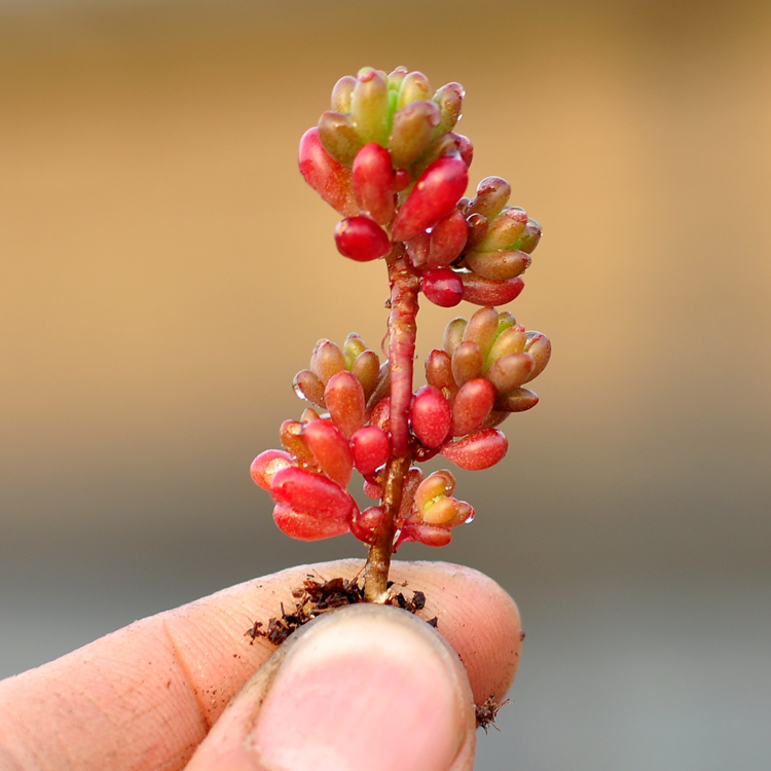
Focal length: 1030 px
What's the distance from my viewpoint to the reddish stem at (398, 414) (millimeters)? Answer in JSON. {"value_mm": 99}
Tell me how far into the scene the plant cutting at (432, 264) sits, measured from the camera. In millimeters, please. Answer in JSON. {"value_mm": 98}
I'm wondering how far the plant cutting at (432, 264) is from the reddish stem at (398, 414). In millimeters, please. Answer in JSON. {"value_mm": 15}
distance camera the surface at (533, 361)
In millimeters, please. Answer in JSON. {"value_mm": 96}
